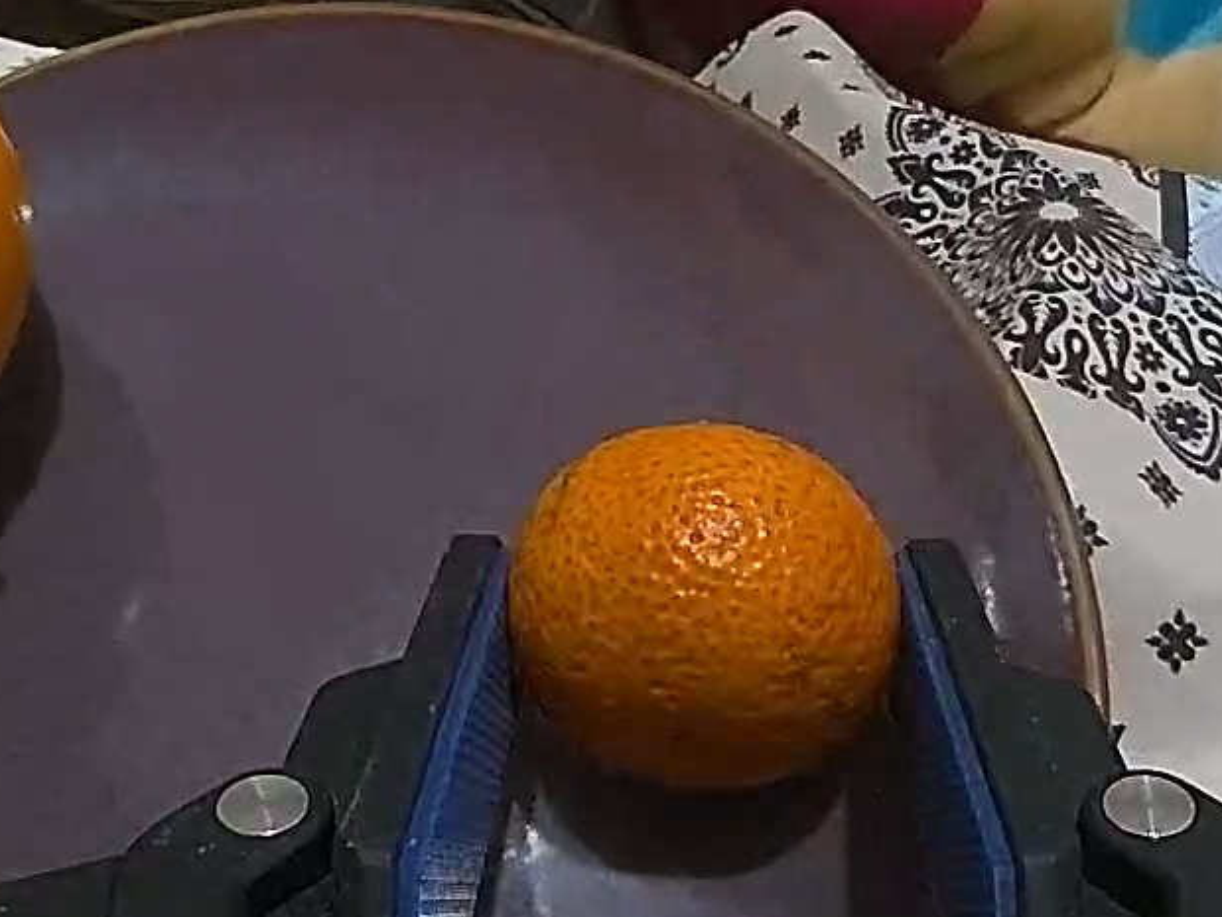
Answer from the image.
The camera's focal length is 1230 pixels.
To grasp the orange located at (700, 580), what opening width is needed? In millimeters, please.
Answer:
35
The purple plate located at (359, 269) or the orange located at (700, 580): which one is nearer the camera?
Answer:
orange
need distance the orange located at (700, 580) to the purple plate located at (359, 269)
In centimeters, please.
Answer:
8.4
